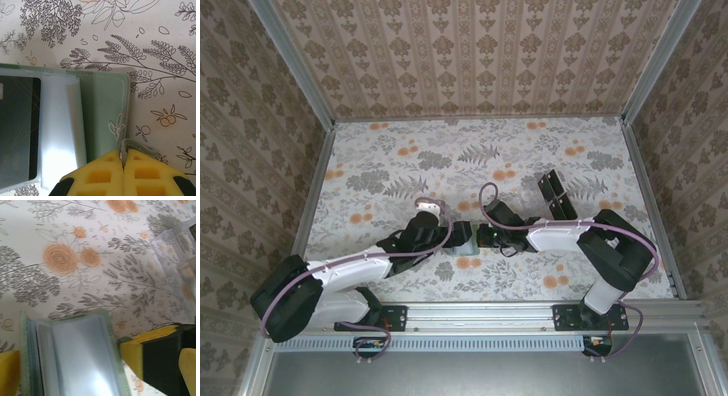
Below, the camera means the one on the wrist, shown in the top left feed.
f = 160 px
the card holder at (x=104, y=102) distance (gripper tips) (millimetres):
38
